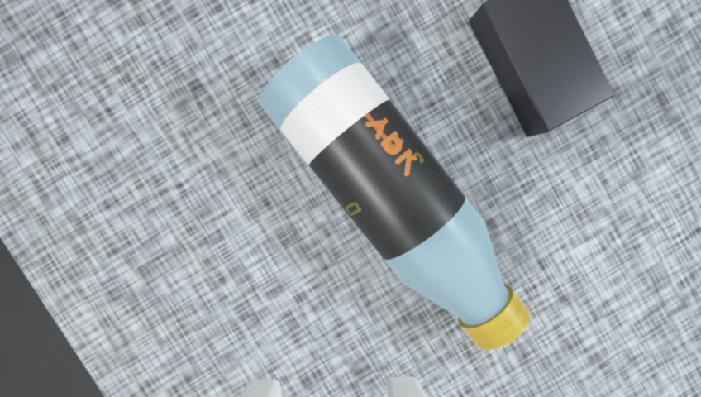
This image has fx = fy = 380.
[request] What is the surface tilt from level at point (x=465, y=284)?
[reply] 21°
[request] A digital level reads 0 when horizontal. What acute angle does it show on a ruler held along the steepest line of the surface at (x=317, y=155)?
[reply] 49°
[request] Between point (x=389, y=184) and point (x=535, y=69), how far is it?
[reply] 9.4 cm
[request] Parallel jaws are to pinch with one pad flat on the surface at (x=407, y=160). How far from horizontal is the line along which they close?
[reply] 66°
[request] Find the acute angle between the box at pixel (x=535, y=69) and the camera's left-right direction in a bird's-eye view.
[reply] 62°
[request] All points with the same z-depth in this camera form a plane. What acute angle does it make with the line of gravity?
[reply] 87°
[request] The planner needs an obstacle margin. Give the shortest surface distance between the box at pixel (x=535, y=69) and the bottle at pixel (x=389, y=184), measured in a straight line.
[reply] 5.1 cm
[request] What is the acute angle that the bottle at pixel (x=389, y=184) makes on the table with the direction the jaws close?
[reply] 54°
